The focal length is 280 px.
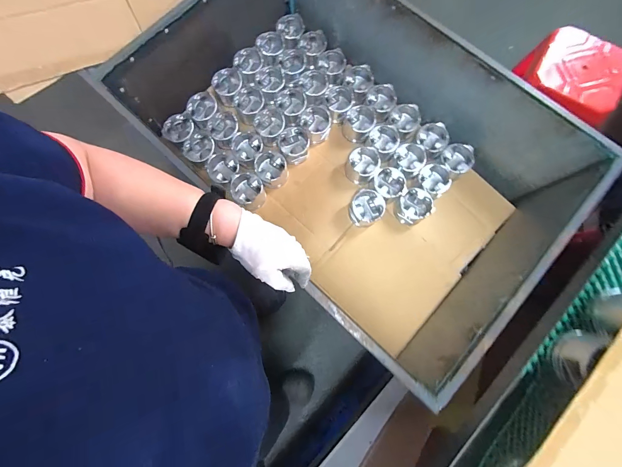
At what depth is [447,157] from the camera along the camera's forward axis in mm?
952

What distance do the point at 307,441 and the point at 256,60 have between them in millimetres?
1519

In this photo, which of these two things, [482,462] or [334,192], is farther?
[334,192]

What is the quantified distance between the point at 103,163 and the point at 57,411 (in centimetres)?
27.8

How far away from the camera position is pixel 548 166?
0.852 m

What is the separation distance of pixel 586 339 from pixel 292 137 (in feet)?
2.894

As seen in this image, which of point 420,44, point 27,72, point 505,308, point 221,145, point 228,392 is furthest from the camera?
point 221,145

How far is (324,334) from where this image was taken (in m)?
1.342

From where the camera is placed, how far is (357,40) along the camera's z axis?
3.329ft

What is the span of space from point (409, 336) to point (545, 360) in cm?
44.7

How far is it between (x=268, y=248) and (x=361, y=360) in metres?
1.100

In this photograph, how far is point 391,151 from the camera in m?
0.945

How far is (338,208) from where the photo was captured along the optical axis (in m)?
0.964

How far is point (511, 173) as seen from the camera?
96.7 cm

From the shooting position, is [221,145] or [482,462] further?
[221,145]

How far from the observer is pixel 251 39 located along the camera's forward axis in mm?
997

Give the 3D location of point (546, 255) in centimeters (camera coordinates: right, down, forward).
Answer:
(52.5, 4.8, 62.8)

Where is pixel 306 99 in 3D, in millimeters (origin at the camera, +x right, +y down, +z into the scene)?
(-15, -462, 967)

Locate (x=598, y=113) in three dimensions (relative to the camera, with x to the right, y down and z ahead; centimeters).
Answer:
(104.0, -43.4, 102.0)

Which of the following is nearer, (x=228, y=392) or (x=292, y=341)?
(x=228, y=392)

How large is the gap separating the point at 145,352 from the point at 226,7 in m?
1.053

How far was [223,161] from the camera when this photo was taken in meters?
0.931

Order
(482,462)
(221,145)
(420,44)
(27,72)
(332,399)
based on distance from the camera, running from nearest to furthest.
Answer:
1. (482,462)
2. (27,72)
3. (420,44)
4. (221,145)
5. (332,399)
